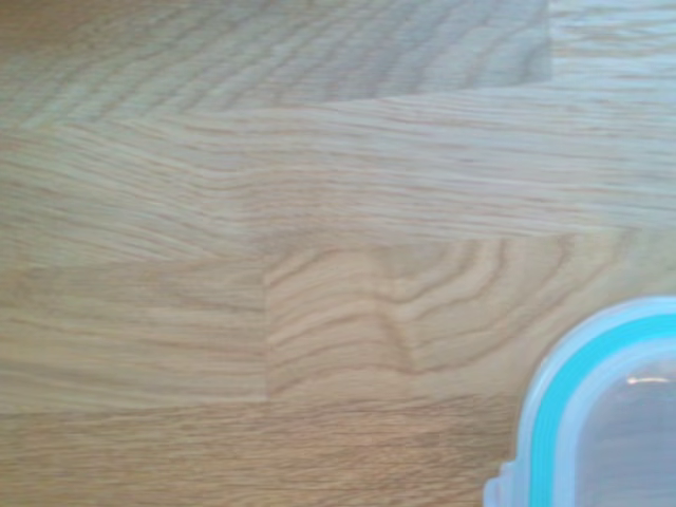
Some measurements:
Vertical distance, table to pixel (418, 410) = 0.0 cm.
